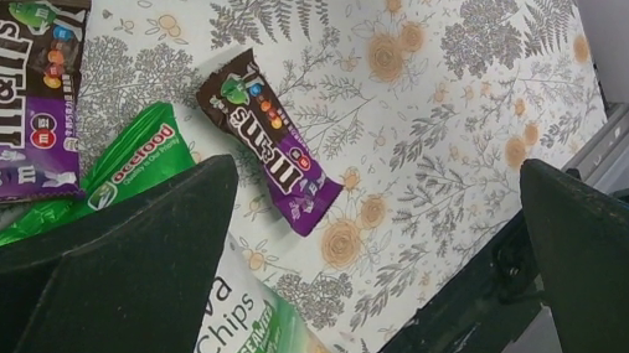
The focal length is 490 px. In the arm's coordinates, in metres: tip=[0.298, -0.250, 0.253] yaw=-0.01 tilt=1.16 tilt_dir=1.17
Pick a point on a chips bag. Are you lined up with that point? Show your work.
Chips bag: pixel (257, 352)
Spot straight below the gripper: (152, 170)
Offset right in the picture ~ 0.040 m
Offset up in the picture ~ -0.103 m
Picture right, in the arm's axes = (cos(yaw), sin(yaw)) = (cos(-0.01), sin(-0.01)) = (1.000, -0.010)
Picture up, in the arm's axes = (-sin(yaw), cos(yaw)) = (0.010, 1.000)
Move = offset right * picture right + offset up * picture up = 0.040 * (1.000, -0.010) + (-0.103) * (0.010, 1.000) = (0.039, -0.103) m
Target = tip + move = (0.298, -0.250) + (0.039, -0.103) = (0.337, -0.353) m
Length of the move = sqrt(0.039**2 + (-0.103)**2) = 0.110 m
Lined up (within 0.02 m)? 0.110 >= 0.02, so no
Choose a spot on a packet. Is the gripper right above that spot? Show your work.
Packet: pixel (237, 98)
Spot straight below the gripper: (152, 170)
Offset right in the picture ~ 0.047 m
Offset up in the picture ~ 0.051 m
Picture right, in the arm's axes = (cos(yaw), sin(yaw)) = (cos(-0.01), sin(-0.01)) = (1.000, -0.010)
Picture up, in the arm's axes = (-sin(yaw), cos(yaw)) = (0.010, 1.000)
Move = offset right * picture right + offset up * picture up = 0.047 * (1.000, -0.010) + 0.051 * (0.010, 1.000) = (0.048, 0.051) m
Target = tip + move = (0.298, -0.250) + (0.048, 0.051) = (0.346, -0.199) m
Length of the move = sqrt(0.048**2 + 0.051**2) = 0.070 m
Lined up (within 0.02 m)? 0.070 >= 0.02, so no
